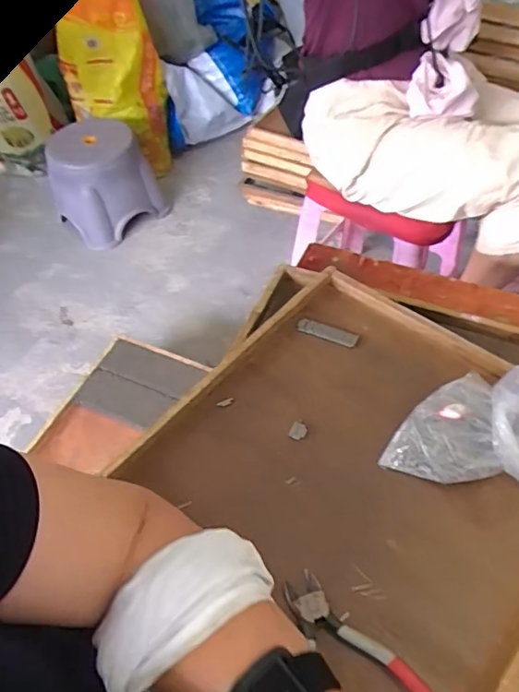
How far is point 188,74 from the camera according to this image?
1742 millimetres

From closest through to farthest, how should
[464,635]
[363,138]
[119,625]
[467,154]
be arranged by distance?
[119,625], [464,635], [467,154], [363,138]

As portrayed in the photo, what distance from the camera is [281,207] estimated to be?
1622mm

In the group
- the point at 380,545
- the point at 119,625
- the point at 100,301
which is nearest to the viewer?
the point at 119,625

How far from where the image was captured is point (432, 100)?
862 mm

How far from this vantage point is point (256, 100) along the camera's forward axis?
69.91 inches

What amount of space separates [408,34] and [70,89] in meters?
1.168

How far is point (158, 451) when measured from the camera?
578 mm

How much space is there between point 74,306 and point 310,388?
1.045 meters

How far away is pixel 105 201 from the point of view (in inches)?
61.45

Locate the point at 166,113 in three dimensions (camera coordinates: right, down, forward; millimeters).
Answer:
(-293, -737, 1680)

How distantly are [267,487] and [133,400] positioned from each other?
0.617m

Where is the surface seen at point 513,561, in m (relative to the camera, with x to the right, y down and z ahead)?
(0.233, 0.197, 0.486)

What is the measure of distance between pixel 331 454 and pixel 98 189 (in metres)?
1.235

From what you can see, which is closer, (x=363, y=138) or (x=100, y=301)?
(x=363, y=138)

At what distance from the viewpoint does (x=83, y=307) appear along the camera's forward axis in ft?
4.842

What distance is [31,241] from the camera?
1.667 metres

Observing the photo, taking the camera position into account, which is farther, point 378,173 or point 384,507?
point 378,173

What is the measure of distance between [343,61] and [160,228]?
90.0cm

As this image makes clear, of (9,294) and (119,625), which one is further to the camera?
(9,294)

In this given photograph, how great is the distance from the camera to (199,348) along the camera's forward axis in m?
1.313

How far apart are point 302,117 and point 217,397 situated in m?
0.596

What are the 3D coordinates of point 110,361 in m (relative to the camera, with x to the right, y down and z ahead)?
(-0.325, 0.033, 1.159)
